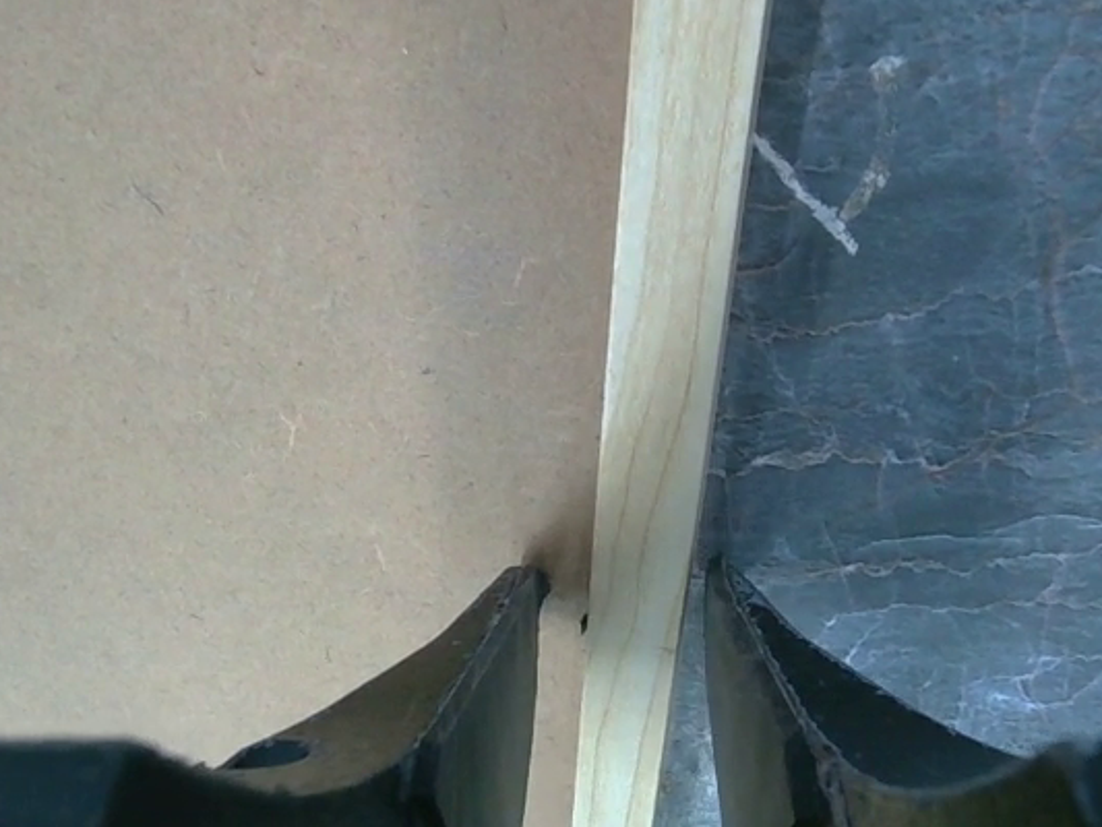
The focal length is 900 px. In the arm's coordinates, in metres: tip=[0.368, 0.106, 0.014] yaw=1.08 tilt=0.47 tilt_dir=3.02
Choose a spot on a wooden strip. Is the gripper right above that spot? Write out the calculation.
Wooden strip: pixel (703, 149)
Going straight down, the gripper lands at: (620, 583)
Offset right in the image ≈ 0.011 m
Offset up in the image ≈ 0.068 m
Image right, in the arm's axes = (cos(yaw), sin(yaw)) = (cos(1.08), sin(1.08)) = (0.471, 0.882)
Image up, in the arm's axes = (-sin(yaw), cos(yaw)) = (-0.882, 0.471)
Move = offset right × image right + offset up × image up = 0.011 × (0.471, 0.882) + 0.068 × (-0.882, 0.471) = (-0.055, 0.042) m
Goal = tip + move = (0.368, 0.106) + (-0.055, 0.042) = (0.313, 0.148) m
Length of the move = √((-0.055)² + 0.042²) = 0.069 m
Lined up (within 0.02 m)? 0.069 ≥ 0.02, so no
